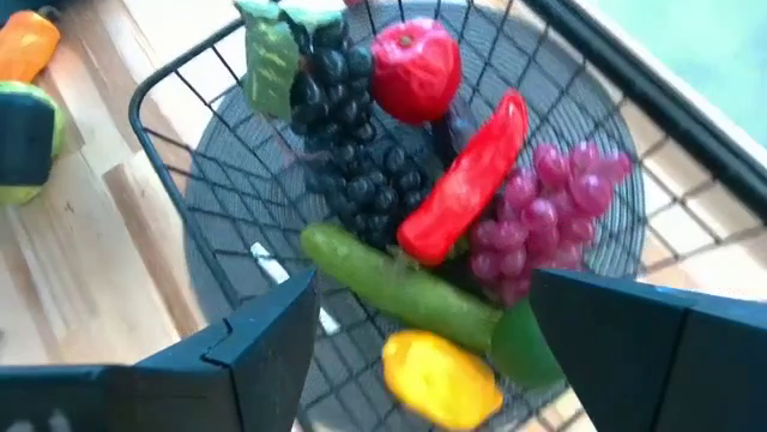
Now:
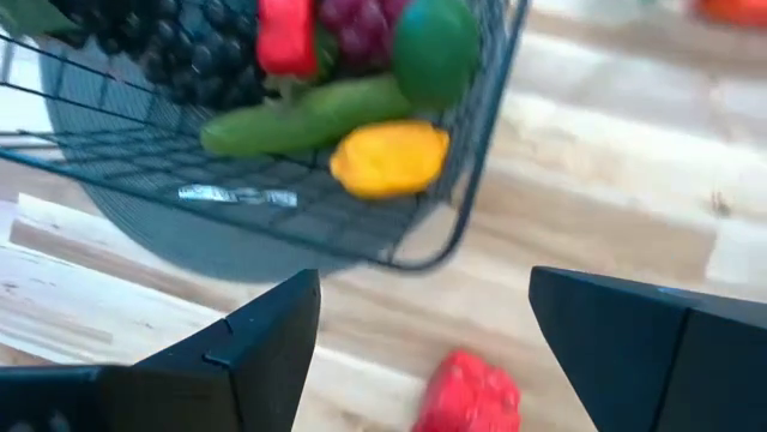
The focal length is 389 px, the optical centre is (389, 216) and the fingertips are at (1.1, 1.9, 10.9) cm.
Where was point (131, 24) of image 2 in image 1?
[328, 129]
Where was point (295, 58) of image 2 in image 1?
[428, 253]
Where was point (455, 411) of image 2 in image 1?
out of view
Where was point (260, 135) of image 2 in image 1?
[353, 270]
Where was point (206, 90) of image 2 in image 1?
[340, 205]
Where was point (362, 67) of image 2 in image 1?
[473, 284]
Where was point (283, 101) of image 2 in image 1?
[392, 265]
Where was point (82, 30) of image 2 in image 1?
[291, 115]
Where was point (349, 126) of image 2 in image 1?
[425, 324]
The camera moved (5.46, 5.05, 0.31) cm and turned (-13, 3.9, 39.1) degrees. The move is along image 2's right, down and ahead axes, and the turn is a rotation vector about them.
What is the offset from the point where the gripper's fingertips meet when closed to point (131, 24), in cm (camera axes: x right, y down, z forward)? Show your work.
Same point in image 1: (328, 129)
Lens distortion: small
Corrected for the turn = (328, 129) rotated by (13, -3.9, -39.1) degrees = (222, 109)
Disparity in x = 222 - 131 = 91 px
Pixels from centre = 222 - 389 = -167 px
Depth = (focal length * move right - pixels from centre * move ahead) / disparity = (389 * 5.46 - (-167) * 0.31) / 91 = (2123.94 - (-51.77)) / 91 = 2175.71 / 91 = 23.9 cm
Right of the camera ~ -16.2 cm
Down from the camera ~ -11.9 cm
From the fingertips = (right, down, depth) - fingertips = (-16.2, -11.9, 23.9) - (1.1, 1.9, 10.9) = (-17.3, -13.8, 13.0) cm
Is that point where the fingertips would close? no
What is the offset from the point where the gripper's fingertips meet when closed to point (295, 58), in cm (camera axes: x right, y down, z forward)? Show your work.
Same point in image 1: (428, 253)
Lens distortion: small
Corrected for the turn = (428, 253) rotated by (13, -3.9, -39.1) degrees = (389, 147)
Disparity in x = 389 - 295 = 94 px
Pixels from centre = 389 - 389 = 0 px
Depth = (focal length * move right - pixels from centre * move ahead) / disparity = (389 * 5.46 - 0 * 0.31) / 94 = (2123.94 - 0) / 94 = 2123.94 / 94 = 22.6 cm
Right of the camera = (x - centre x) * depth / focal length = (295 - 389) * 22.6 / 389 = -5.5 cm
Down from the camera = (y - centre y) * depth / focal length = (58 - 216) * 22.6 / 389 = -9.2 cm
From the fingertips = (right, down, depth) - fingertips = (-5.5, -9.2, 22.6) - (1.1, 1.9, 10.9) = (-6.6, -11.1, 11.7) cm
Is that point where the fingertips would close? no
